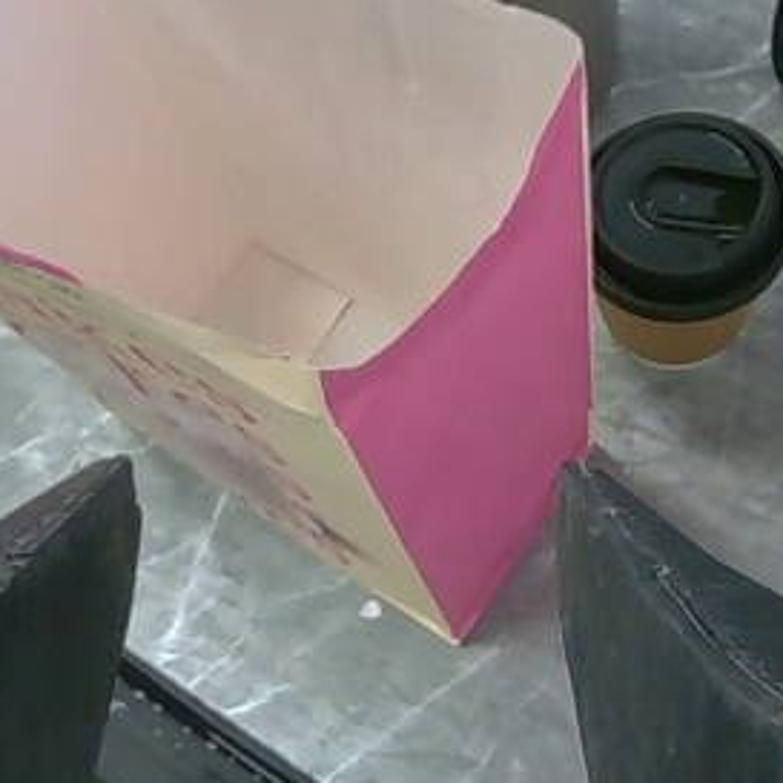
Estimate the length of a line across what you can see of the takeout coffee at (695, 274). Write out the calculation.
Real size ≈ 10.8 cm
Endpoints: (695, 113), (695, 362)
Size in the image = 362 − 113 = 249 px
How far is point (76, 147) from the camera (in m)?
0.430
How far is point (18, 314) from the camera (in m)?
0.379
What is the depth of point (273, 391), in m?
0.268
